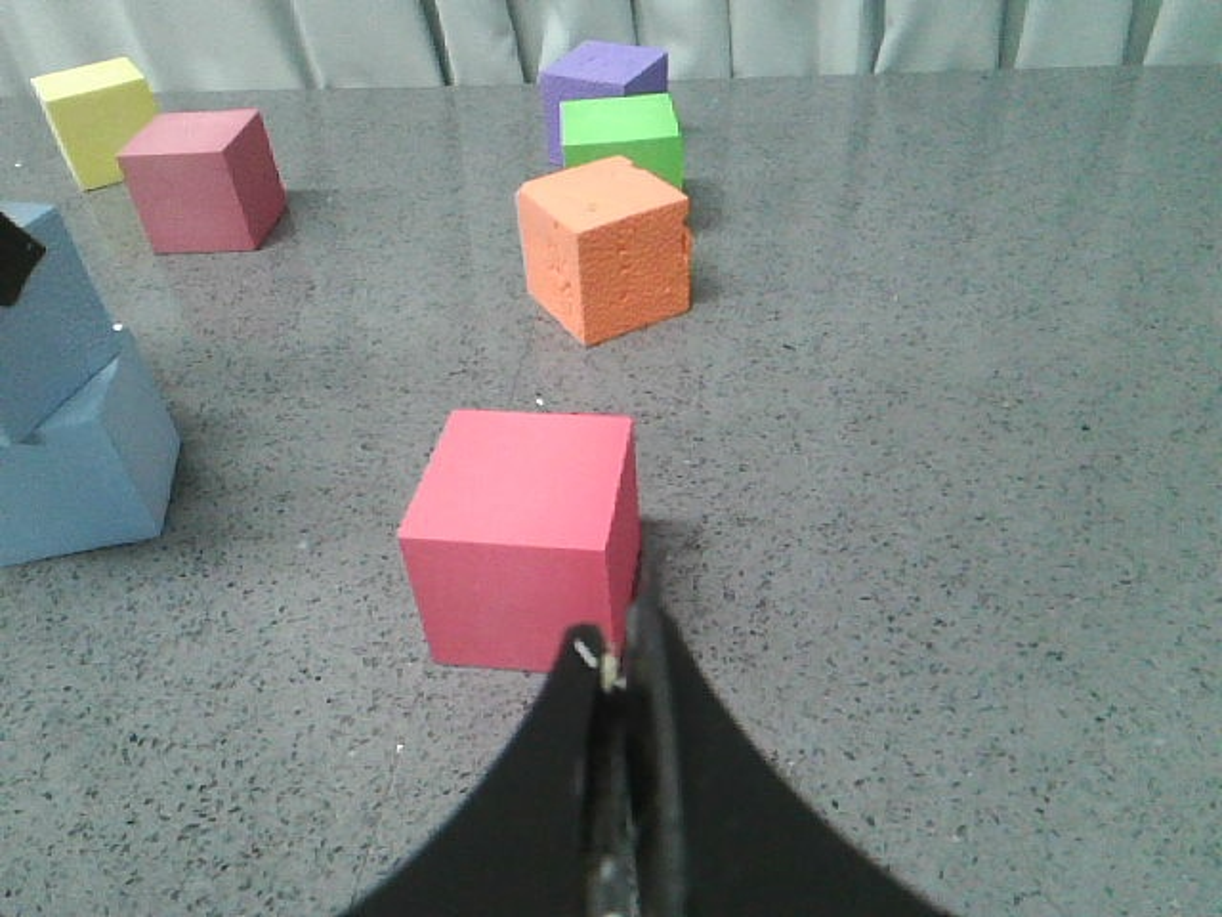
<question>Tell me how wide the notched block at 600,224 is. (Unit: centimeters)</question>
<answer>About 8.4 cm, judging by the image.</answer>
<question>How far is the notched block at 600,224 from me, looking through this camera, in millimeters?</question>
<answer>The camera is 413 mm from the notched block at 600,224.</answer>
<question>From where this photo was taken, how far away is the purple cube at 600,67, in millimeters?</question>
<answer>That's 574 mm.</answer>
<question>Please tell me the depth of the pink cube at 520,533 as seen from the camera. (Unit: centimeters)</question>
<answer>About 27.0 cm from the camera.</answer>
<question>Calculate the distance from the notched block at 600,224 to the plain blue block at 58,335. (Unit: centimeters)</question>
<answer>It's about 21.3 cm.</answer>
